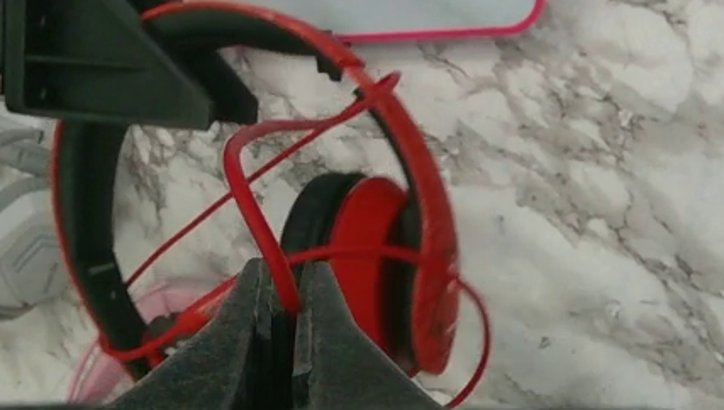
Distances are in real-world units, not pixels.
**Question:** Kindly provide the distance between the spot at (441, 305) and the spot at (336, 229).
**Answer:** around 50 mm

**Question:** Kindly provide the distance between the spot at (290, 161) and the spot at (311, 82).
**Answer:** around 65 mm

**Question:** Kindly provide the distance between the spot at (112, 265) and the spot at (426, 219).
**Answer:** around 151 mm

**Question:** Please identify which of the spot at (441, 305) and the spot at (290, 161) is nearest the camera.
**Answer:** the spot at (441, 305)

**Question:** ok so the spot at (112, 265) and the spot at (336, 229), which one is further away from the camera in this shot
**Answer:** the spot at (112, 265)

